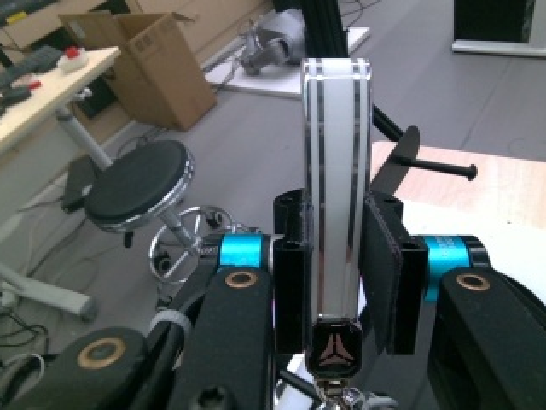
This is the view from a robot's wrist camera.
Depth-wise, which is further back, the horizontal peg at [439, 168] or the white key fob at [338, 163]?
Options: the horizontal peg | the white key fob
the horizontal peg
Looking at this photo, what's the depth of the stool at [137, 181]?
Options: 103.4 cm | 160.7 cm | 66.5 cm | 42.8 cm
103.4 cm
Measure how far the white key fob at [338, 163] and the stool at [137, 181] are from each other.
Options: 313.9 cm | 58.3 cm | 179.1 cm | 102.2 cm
102.2 cm
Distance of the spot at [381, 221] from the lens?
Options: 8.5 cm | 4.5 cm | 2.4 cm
8.5 cm
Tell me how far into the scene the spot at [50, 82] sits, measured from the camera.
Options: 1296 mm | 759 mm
1296 mm
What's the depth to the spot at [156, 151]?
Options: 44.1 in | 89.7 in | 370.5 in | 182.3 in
44.1 in
